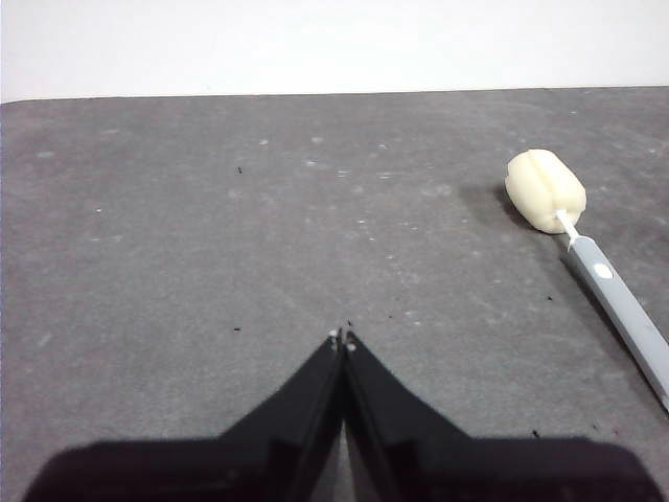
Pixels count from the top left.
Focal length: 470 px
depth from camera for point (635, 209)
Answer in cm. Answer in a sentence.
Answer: The range from the camera to point (635, 209) is 45.7 centimeters.
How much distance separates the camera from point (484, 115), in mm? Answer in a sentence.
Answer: Point (484, 115) has a depth from the camera of 673 millimeters.
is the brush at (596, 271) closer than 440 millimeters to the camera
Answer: yes
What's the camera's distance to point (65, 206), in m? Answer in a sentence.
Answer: The z-distance from the camera to point (65, 206) is 0.426 meters.
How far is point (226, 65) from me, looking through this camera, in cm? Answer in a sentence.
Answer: Point (226, 65) has a depth from the camera of 69.1 centimeters.
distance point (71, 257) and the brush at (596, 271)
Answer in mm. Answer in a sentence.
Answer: As the crow flies, point (71, 257) to the brush at (596, 271) is 385 millimeters.
